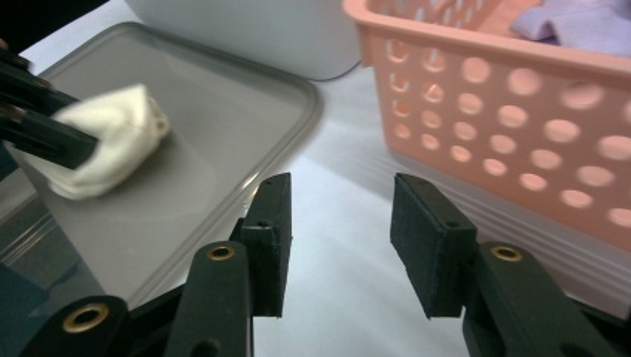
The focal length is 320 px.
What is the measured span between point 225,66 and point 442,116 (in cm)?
20.1

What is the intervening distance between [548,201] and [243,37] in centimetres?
21.6

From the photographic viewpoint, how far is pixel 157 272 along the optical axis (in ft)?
0.560

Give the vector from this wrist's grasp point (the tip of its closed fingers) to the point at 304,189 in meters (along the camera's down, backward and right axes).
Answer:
(-0.003, -0.070, -0.014)

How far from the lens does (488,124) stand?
12.1cm

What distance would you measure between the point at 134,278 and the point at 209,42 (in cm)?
20.4

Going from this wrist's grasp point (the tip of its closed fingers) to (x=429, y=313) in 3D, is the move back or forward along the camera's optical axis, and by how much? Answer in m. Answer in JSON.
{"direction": "back", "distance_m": 0.034}

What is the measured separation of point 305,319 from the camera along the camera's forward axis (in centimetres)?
14.2

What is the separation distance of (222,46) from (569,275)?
0.898 feet

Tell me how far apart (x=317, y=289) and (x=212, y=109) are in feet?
0.525

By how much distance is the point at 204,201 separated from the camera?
0.630 feet

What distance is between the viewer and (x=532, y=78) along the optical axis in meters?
0.096

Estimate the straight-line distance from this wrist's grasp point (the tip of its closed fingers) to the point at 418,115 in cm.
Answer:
6.1

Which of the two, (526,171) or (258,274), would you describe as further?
(526,171)

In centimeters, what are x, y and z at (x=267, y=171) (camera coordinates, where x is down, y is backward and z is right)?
(-0.5, -19.4, -2.8)

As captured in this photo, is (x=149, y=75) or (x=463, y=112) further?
(x=149, y=75)

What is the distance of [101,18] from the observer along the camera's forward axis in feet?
1.322

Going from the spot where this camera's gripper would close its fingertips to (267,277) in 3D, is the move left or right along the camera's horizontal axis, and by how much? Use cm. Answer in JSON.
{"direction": "left", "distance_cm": 2.0}

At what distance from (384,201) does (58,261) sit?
19.2cm

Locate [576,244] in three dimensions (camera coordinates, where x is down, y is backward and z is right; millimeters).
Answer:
(27, -135, 111)

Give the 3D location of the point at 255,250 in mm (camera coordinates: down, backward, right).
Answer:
(16, -73, -13)

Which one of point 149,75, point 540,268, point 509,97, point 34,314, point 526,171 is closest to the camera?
point 540,268

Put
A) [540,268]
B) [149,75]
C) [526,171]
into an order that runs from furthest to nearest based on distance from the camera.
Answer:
[149,75], [526,171], [540,268]

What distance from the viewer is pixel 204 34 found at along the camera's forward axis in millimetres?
274

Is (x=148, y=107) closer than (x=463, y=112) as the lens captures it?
No

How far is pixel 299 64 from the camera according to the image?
223 mm

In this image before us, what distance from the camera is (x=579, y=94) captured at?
0.302 ft
